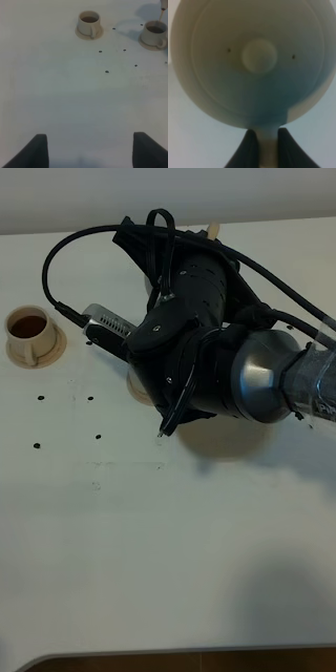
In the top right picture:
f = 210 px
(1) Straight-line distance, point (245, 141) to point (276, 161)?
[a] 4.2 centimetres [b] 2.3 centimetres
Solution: [b] 2.3 centimetres
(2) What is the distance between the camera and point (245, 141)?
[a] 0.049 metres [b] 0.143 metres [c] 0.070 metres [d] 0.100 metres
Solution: [d] 0.100 metres
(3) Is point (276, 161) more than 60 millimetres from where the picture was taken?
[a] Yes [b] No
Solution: [a] Yes
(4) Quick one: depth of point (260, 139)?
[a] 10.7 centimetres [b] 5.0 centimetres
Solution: [a] 10.7 centimetres
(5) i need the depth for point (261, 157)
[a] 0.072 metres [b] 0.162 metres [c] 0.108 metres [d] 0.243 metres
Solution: [c] 0.108 metres
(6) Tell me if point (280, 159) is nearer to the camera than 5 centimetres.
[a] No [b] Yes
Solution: [a] No
